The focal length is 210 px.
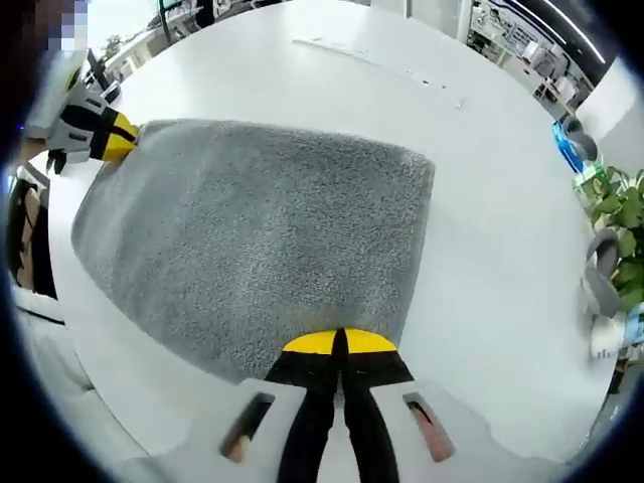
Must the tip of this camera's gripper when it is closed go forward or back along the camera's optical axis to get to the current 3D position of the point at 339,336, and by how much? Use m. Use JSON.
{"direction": "back", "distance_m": 0.023}

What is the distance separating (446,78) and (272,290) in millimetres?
390

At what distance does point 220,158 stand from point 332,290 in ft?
0.39

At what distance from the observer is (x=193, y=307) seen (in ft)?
0.36

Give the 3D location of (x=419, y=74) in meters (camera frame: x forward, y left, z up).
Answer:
(0.234, -0.130, 0.242)

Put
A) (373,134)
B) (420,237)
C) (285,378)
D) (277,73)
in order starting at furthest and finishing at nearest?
(277,73) > (373,134) > (420,237) > (285,378)

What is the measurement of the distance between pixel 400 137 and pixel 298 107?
0.341ft

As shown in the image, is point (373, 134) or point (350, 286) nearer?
point (350, 286)

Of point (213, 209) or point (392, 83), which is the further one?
point (392, 83)

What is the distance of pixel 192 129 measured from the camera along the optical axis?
14.7 centimetres

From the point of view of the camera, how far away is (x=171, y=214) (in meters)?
0.12

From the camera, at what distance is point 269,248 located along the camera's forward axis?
0.387ft

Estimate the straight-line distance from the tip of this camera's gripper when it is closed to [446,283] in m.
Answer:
0.07

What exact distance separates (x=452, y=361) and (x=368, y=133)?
20.3 centimetres

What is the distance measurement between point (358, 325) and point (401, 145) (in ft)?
0.51

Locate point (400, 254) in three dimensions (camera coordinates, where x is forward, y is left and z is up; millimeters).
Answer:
(121, -40, -11)

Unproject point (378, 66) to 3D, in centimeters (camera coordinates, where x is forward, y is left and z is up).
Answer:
(22.8, -6.5, 23.9)

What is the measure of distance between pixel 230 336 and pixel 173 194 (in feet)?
0.36

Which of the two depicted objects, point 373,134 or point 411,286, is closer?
point 411,286

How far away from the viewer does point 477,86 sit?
265 mm

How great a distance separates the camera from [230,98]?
18.3 centimetres

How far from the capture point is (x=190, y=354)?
10.1 cm

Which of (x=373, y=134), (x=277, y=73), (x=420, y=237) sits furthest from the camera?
(x=277, y=73)

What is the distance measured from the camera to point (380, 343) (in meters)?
0.09

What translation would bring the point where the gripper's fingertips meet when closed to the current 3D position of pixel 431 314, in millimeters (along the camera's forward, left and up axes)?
(2, -57, 0)

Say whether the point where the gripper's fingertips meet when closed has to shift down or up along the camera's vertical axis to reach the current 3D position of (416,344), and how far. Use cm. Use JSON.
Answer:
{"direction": "down", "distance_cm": 1.9}

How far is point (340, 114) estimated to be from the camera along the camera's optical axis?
0.597ft
